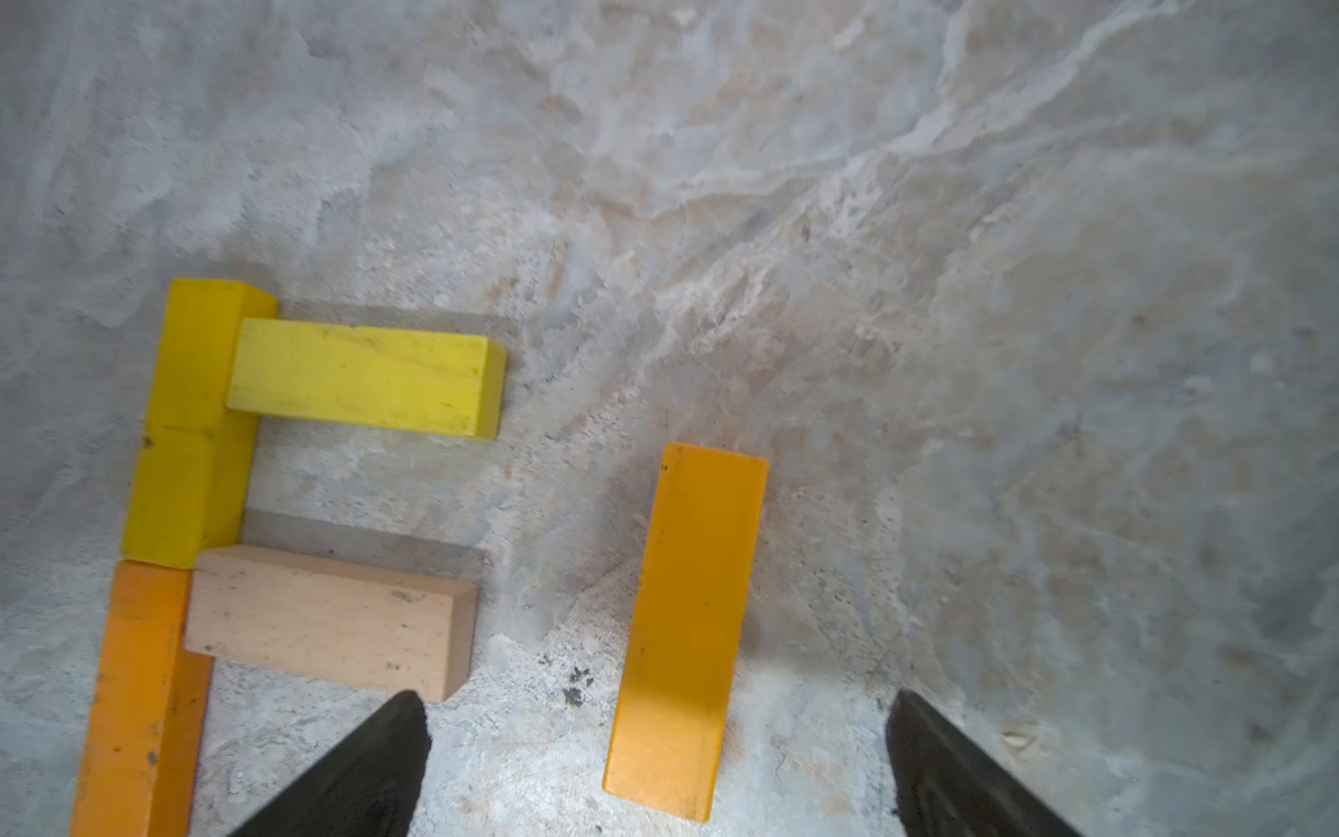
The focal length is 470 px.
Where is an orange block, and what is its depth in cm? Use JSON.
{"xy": [141, 745], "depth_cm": 15.3}
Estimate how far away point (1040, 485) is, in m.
0.131
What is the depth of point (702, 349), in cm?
14.9
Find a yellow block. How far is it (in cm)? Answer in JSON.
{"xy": [662, 765], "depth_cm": 12.5}
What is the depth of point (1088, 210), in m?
0.136
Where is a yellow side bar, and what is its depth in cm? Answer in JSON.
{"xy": [188, 498], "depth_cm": 15.7}
